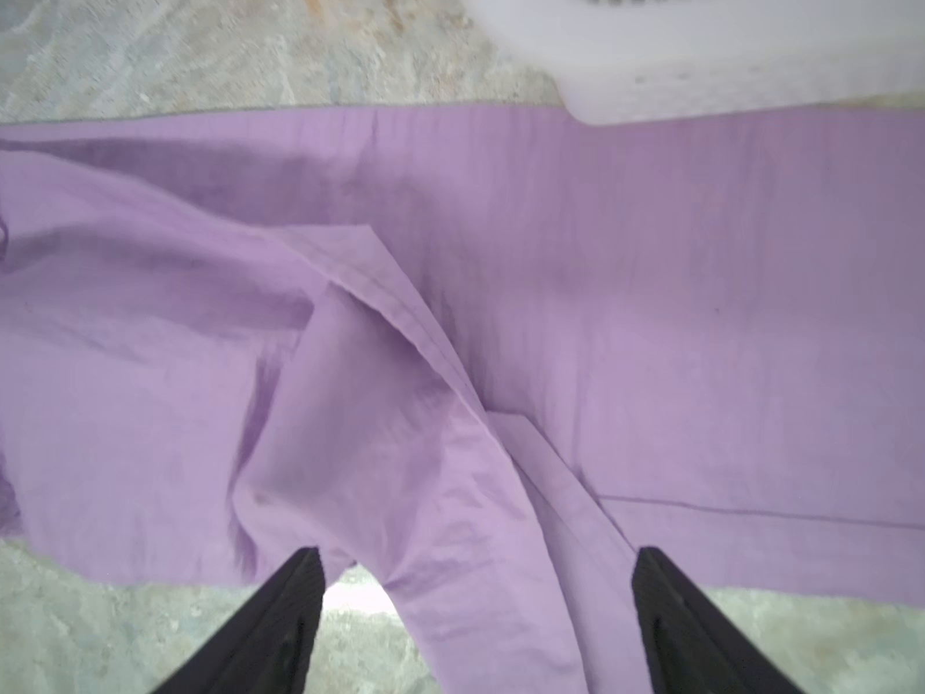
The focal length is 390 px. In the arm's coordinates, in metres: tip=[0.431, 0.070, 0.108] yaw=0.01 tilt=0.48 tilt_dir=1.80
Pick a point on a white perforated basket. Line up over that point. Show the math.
White perforated basket: pixel (638, 60)
Going straight down, the gripper lands at: (509, 463)
Offset right in the picture ~ 0.032 m
Offset up in the picture ~ 0.107 m
Picture right, in the arm's axes = (cos(yaw), sin(yaw)) = (cos(0.01), sin(0.01)) = (1.000, 0.010)
Picture up, in the arm's axes = (-sin(yaw), cos(yaw)) = (-0.010, 1.000)
Move = offset right * picture right + offset up * picture up = 0.032 * (1.000, 0.010) + 0.107 * (-0.010, 1.000) = (0.031, 0.107) m
Target = tip + move = (0.431, 0.070) + (0.031, 0.107) = (0.462, 0.177) m
Distance to move = sqrt(0.031**2 + 0.107**2) = 0.111 m
Lined up to begin with (within 0.02 m)? 0.111 >= 0.02, so no
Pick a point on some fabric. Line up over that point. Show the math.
Fabric: pixel (279, 318)
Going straight down, the gripper lands at: (509, 463)
Offset right in the picture ~ -0.115 m
Offset up in the picture ~ 0.062 m
Picture right, in the arm's axes = (cos(yaw), sin(yaw)) = (cos(0.01), sin(0.01)) = (1.000, 0.010)
Picture up, in the arm's axes = (-sin(yaw), cos(yaw)) = (-0.010, 1.000)
Move = offset right * picture right + offset up * picture up = -0.115 * (1.000, 0.010) + 0.062 * (-0.010, 1.000) = (-0.116, 0.061) m
Target = tip + move = (0.431, 0.070) + (-0.116, 0.061) = (0.315, 0.131) m
Distance to move = sqrt((-0.116)**2 + 0.061**2) = 0.131 m
Lined up to begin with (within 0.02 m)? 0.131 >= 0.02, so no
